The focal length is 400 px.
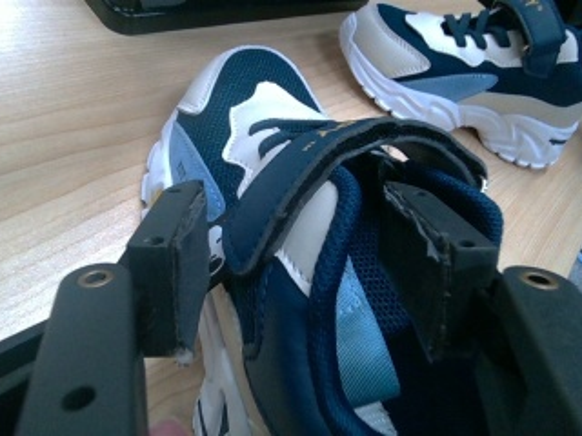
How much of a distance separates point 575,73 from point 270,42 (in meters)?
0.22

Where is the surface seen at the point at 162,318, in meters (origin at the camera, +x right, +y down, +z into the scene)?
(-0.025, 0.020, 0.076)

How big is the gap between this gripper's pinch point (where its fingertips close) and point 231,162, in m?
0.04

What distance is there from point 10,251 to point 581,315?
0.17 meters

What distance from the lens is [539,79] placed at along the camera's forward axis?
0.29 m

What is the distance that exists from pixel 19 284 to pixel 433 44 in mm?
278

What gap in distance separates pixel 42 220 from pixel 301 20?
10.23 inches

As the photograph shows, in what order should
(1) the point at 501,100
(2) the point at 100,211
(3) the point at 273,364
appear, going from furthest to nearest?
1. (1) the point at 501,100
2. (2) the point at 100,211
3. (3) the point at 273,364

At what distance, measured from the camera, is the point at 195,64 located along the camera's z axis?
0.24 meters

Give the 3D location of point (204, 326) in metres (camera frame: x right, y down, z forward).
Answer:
(-0.029, 0.036, 0.130)

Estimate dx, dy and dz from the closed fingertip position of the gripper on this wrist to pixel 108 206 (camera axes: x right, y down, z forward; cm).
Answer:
(-7.6, 0.0, 5.6)

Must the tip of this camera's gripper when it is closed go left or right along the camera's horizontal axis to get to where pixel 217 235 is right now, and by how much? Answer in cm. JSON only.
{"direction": "left", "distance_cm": 1.8}

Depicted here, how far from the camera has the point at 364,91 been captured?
0.998ft

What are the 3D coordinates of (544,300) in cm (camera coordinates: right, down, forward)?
(4.1, 1.4, 6.7)

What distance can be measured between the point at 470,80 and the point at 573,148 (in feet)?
0.72

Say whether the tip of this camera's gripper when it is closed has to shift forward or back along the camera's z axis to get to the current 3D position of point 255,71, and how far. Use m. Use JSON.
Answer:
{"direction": "forward", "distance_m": 0.070}

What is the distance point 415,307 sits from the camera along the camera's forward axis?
8.8 cm

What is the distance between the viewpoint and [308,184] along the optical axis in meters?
0.09

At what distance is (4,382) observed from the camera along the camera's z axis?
0.06 meters

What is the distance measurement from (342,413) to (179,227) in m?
0.05

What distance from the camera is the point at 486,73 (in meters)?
0.28

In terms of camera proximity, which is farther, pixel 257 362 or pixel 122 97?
pixel 122 97

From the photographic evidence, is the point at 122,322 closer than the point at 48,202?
Yes

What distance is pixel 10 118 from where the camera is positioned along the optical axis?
16.5 cm

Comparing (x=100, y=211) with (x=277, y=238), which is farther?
(x=100, y=211)

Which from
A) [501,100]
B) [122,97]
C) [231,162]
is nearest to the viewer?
[231,162]

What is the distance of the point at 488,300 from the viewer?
75mm
